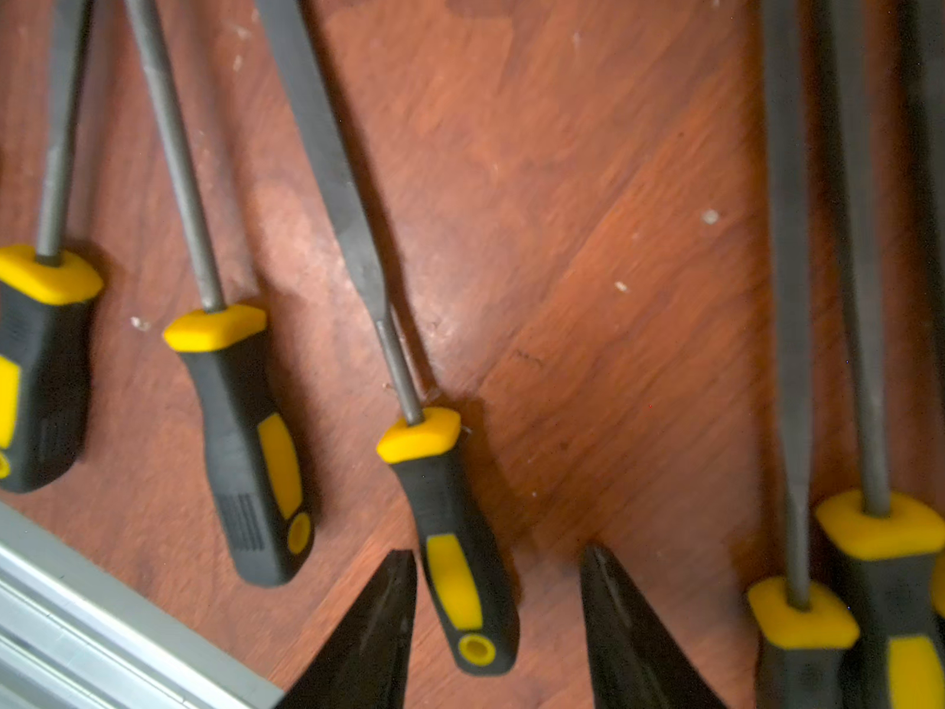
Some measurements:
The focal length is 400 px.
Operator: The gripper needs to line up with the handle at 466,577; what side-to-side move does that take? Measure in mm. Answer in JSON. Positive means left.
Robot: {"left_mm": 9}
